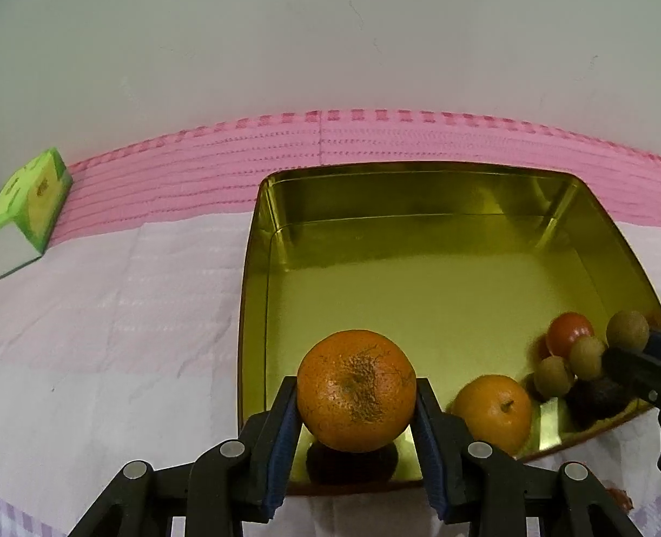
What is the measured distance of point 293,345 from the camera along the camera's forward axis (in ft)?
0.59

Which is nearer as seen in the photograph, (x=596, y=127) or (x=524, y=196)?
(x=524, y=196)

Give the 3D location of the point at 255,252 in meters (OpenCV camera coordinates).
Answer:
(-0.039, -0.009, 0.171)

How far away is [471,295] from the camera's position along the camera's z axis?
0.19 metres

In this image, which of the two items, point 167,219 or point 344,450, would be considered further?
point 167,219

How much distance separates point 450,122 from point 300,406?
336 mm

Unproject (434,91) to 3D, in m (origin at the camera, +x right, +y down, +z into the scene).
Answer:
(0.109, -0.198, 0.318)

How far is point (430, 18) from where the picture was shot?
0.834ft

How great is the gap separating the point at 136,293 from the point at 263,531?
0.18 meters

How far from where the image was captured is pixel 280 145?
1.001 feet

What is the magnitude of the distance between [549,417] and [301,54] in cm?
37.0

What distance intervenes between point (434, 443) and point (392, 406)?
18 mm

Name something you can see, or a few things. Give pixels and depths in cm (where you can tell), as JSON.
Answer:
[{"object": "pink cloth", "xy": [191, 171], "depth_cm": 29.3}, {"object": "red tomato", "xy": [569, 331], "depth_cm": 14.8}, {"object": "gold tin", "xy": [407, 236], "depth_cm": 22.6}, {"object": "orange", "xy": [356, 390], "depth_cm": 9.2}, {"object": "green box", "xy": [26, 209]}]

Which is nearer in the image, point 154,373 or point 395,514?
point 395,514

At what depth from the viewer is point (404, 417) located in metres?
0.09

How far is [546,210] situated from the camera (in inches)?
8.88

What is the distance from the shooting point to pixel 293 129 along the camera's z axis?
1.050 feet

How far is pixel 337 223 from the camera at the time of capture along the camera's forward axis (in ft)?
0.77
